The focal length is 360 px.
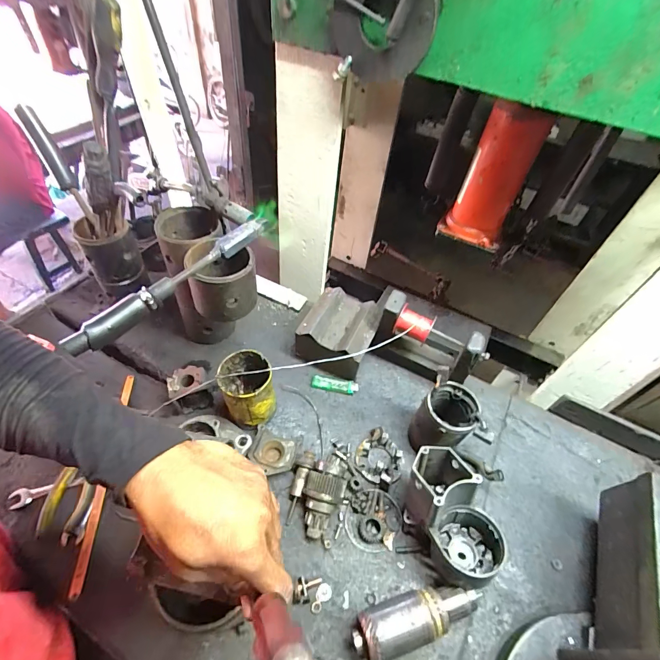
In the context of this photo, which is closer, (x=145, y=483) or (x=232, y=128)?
(x=145, y=483)

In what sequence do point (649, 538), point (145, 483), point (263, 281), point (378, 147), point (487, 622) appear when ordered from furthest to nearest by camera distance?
point (378, 147)
point (263, 281)
point (487, 622)
point (649, 538)
point (145, 483)

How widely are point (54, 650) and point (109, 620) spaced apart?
0.055 m

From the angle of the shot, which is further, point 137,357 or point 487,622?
point 137,357

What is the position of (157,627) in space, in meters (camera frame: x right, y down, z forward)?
(-0.200, 0.346, 0.419)

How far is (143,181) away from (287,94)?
275 millimetres

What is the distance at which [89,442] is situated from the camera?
25.1 centimetres

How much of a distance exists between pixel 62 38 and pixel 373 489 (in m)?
2.813

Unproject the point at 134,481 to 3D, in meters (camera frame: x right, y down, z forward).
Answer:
(-0.132, 0.102, 0.243)

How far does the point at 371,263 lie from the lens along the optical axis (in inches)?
55.15

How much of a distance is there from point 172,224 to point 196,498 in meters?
0.441

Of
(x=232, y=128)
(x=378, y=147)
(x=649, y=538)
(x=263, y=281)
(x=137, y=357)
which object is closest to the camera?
(x=649, y=538)

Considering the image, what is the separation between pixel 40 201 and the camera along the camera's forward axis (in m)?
1.856

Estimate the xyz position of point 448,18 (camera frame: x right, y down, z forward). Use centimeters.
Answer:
(14.5, -38.1, 44.1)

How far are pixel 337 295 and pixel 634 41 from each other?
1.546 feet

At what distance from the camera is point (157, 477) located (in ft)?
0.820

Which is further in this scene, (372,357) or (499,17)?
(372,357)

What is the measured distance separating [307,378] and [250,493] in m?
0.366

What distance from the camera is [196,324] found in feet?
2.076

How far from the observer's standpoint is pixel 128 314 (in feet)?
1.302

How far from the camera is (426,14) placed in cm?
43.4

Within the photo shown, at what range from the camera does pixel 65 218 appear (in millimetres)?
1975

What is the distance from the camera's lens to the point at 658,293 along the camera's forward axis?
21.48 inches
